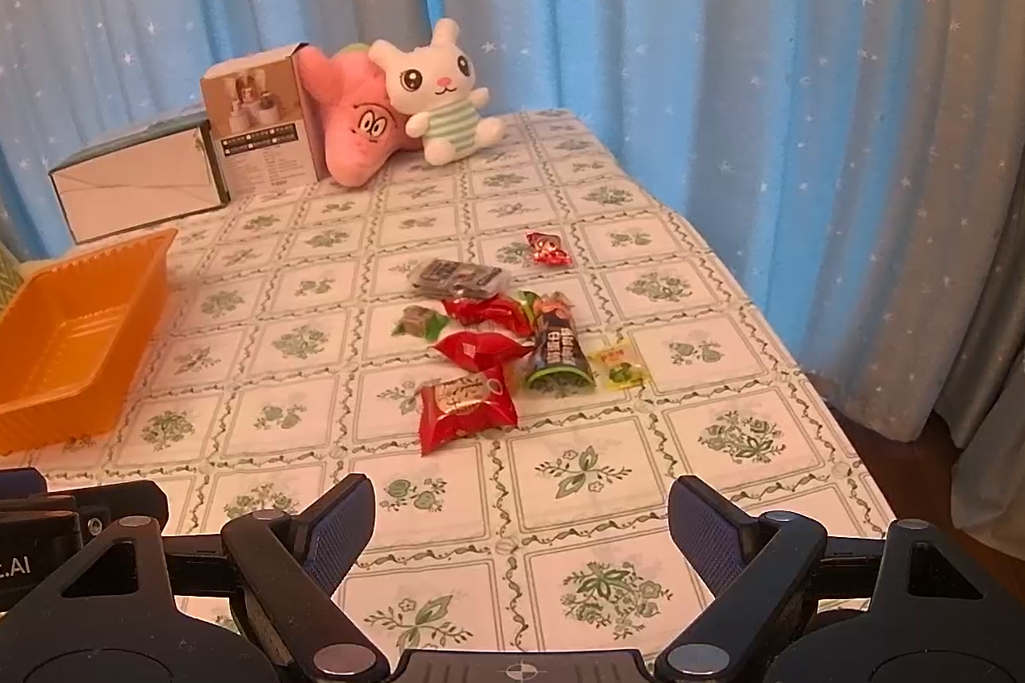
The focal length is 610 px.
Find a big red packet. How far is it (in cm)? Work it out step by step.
Location: (463, 406)
Edges: (420, 421), (510, 392)
Size in pixels = sqrt((510 - 420)^2 + (421 - 392)^2) = 95 px
Real size: about 6.1 cm
Depth = focal length * real size / size in pixels = 610 * 6.1 / 95 = 39.2 cm
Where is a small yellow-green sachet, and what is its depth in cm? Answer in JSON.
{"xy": [621, 368], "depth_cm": 40.7}
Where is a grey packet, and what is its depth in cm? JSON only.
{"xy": [457, 276], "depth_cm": 50.2}
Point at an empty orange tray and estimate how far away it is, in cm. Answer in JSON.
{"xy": [57, 339], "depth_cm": 53.2}
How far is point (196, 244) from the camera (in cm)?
66.3
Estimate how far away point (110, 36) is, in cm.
89.5
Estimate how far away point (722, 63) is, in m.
0.88
